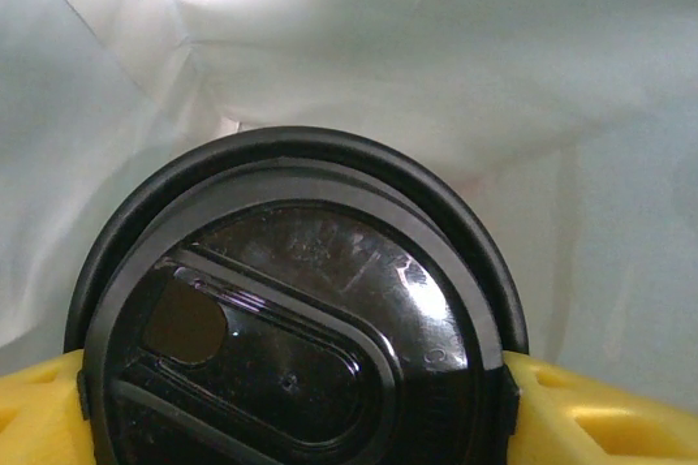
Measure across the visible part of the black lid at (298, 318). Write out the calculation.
Actual size ≈ 7.9 cm
Edge pixels: (69, 320), (522, 318)
Size in pixels = √((522 - 69)² + (320 - 318)²) = 453 px
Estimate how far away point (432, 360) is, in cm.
8.0
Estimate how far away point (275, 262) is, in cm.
7.7
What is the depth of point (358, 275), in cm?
7.8
